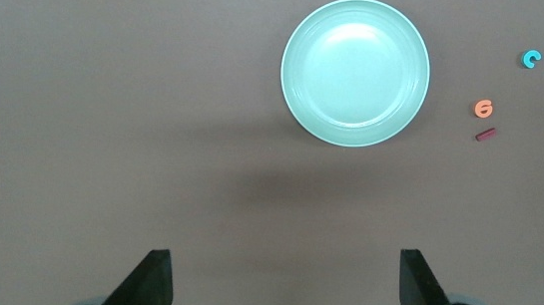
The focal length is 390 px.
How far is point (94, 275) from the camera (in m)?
0.583
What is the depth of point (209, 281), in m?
0.590
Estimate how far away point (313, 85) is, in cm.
53.4
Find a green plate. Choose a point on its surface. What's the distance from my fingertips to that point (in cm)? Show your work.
Where the fingertips would meet: at (287, 258), depth ~ 16.4 cm
Green plate: at (355, 67), depth ~ 53.2 cm
Ahead = object depth - fingertip depth = 53.2 - 16.4 = 36.8 cm
Right of the fingertips ~ 7.1 cm
Down from the fingertips ~ -12.4 cm
Total distance = sqrt(ahead**2 + right**2 + down**2) = sqrt(36.8**2 + 7.1**2 + (-12.4)**2) = 39.5 cm
